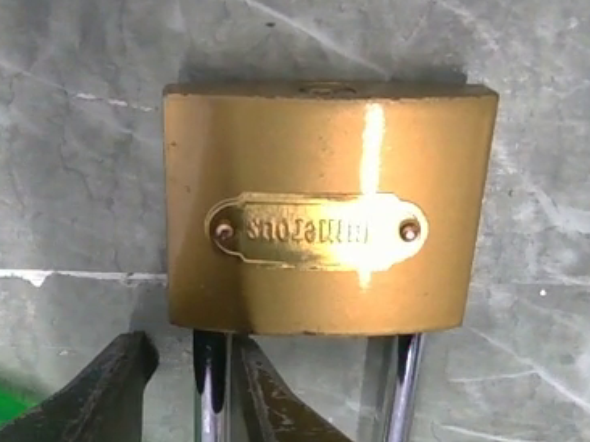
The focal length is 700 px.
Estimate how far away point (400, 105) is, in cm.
11.1
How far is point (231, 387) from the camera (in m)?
0.13
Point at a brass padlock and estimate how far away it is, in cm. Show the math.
Pixel: (324, 171)
Endpoints: (166, 208), (479, 208)
Apparent span = 479 - 166 = 313 px
Actual span ~ 5.5 cm
Depth = focal length * actual span / apparent span = 700 * 5.5 / 313 = 12.3 cm
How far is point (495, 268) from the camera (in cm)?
14.3
